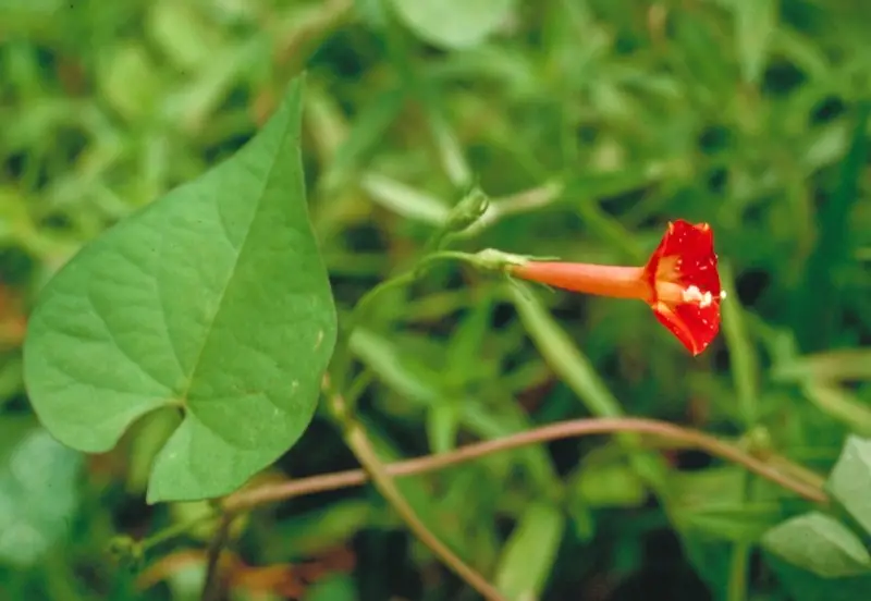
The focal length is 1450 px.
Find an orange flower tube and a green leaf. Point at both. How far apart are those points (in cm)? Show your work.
Orange flower tube: at (653, 283), depth ≈ 21.3 cm
Green leaf: at (194, 321), depth ≈ 22.4 cm
Difference across the image ≈ 7.0 cm
Depth difference = 22.4 - 21.3 = 1.1 cm
Distance = √(difference across the image² + depth difference²) = √(7.0² + 1.1²) = 7.1 cm
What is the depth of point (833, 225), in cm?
28.5
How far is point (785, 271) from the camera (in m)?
0.303
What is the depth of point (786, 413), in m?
0.284
